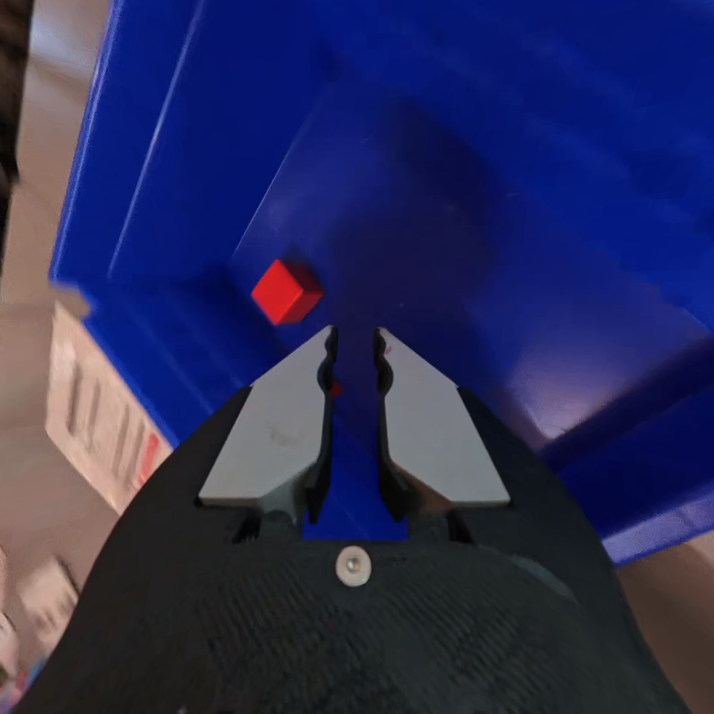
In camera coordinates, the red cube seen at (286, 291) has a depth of one hundred eighty-seven millimetres.
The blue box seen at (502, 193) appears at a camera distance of one hundred fifty-seven millimetres.
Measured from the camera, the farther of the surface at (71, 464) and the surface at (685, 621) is the surface at (71, 464).
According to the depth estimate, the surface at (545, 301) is one hundred fifty-eight millimetres from the camera.
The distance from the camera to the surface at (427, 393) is ninety-three millimetres.
